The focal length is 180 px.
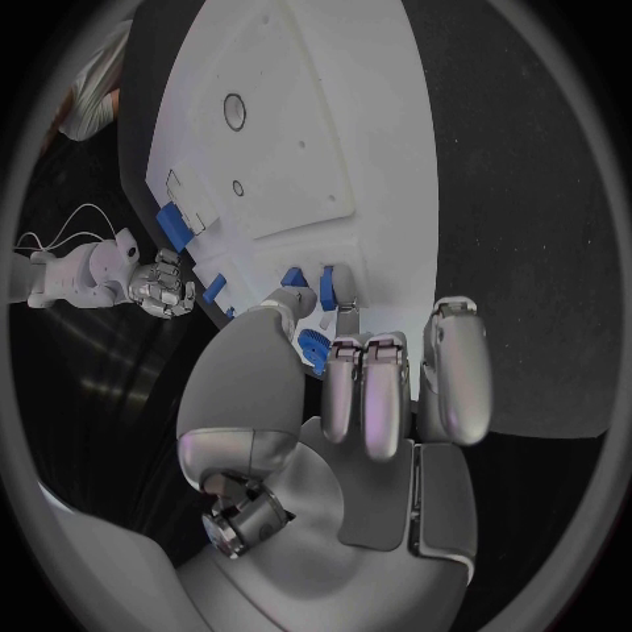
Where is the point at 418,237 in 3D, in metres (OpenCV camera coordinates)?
(0.061, -0.039, 0.096)

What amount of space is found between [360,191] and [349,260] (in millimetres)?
40

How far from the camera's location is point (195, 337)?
108.9cm

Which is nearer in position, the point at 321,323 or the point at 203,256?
the point at 321,323

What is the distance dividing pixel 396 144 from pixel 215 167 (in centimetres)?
14.2

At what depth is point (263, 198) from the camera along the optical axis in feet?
0.396

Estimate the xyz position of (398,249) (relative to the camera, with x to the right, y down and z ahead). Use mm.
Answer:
(53, -35, 108)

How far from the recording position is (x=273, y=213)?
0.127 m

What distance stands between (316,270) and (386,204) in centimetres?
7.1

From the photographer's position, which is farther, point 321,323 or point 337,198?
point 321,323

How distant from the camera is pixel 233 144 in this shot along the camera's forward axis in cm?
9.9

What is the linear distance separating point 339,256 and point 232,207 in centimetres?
10.4

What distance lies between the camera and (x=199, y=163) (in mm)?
132

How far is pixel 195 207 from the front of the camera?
0.494 ft

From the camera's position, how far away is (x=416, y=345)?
0.518 feet

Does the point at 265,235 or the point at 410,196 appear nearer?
the point at 410,196

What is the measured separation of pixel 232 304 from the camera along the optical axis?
29.5 cm

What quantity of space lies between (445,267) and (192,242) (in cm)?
33.6

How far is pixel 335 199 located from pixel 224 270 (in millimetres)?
190

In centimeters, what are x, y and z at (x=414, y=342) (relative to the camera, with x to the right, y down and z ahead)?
(9.3, 2.0, 15.8)

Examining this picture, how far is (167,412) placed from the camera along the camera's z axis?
0.932m

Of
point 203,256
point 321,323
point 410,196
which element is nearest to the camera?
point 410,196

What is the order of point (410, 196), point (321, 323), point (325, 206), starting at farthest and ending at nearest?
point (321, 323), point (325, 206), point (410, 196)
